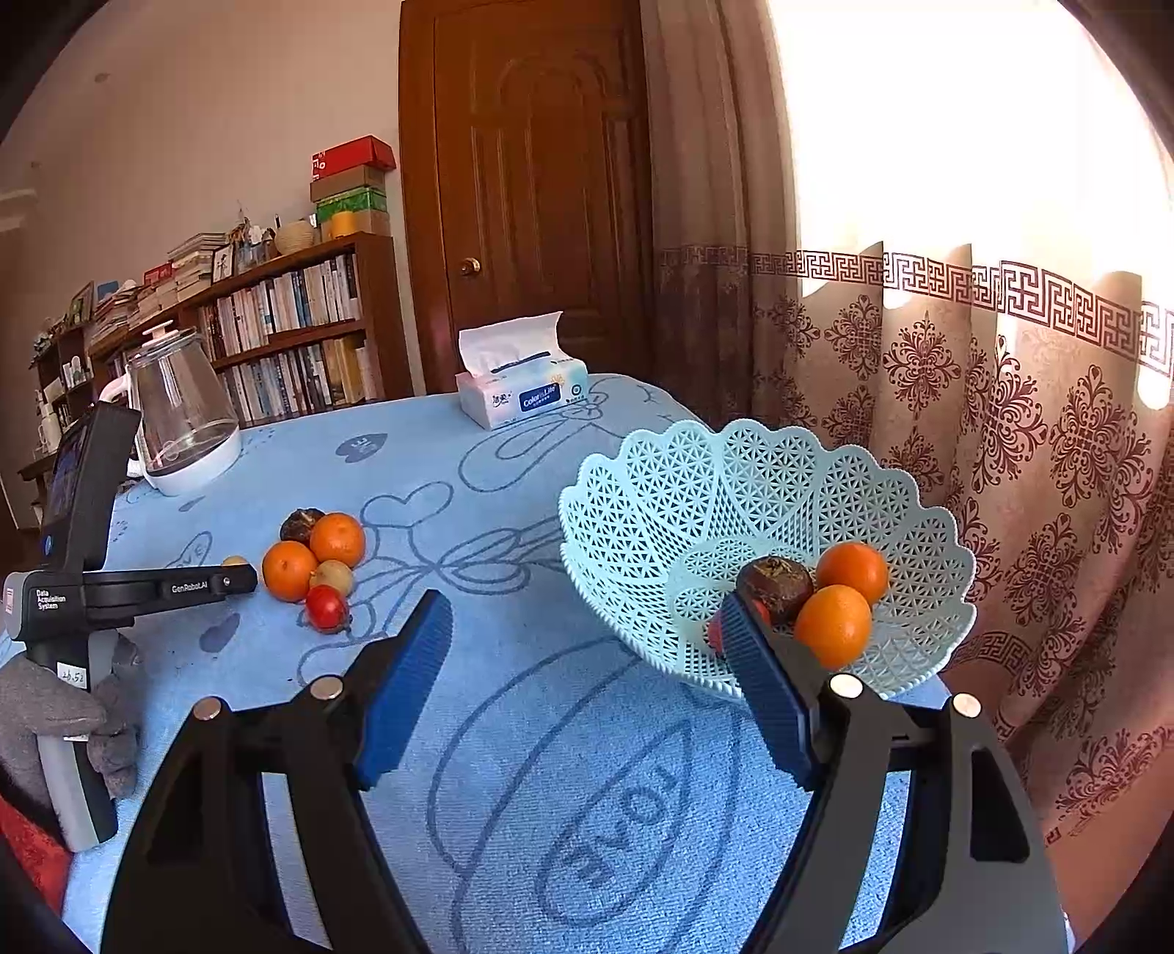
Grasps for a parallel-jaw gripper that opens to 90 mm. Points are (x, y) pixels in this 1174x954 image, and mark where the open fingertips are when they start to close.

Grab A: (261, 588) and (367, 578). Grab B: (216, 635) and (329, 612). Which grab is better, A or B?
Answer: A

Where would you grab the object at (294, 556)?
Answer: [[259, 589], [370, 574]]

